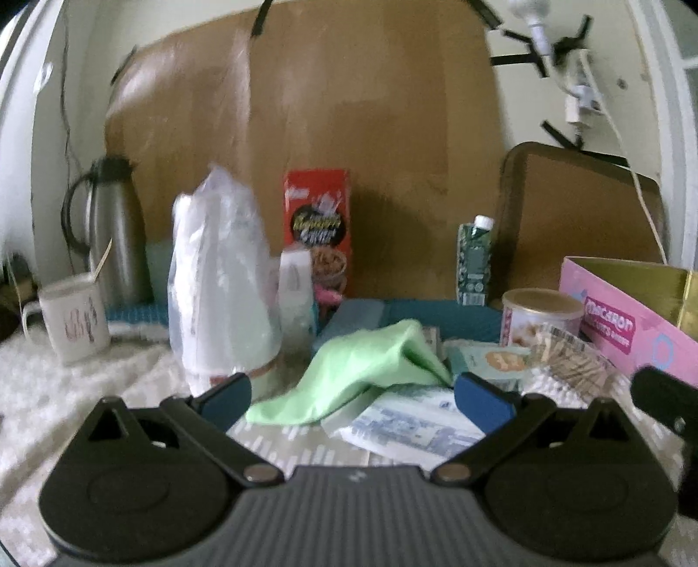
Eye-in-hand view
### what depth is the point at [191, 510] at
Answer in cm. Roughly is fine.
4

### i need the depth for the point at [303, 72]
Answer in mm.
437

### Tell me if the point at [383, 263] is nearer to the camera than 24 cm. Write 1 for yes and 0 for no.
0

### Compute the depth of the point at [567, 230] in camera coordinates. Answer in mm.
448

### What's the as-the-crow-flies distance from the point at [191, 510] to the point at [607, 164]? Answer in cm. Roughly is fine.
66

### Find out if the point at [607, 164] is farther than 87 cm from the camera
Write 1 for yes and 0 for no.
0

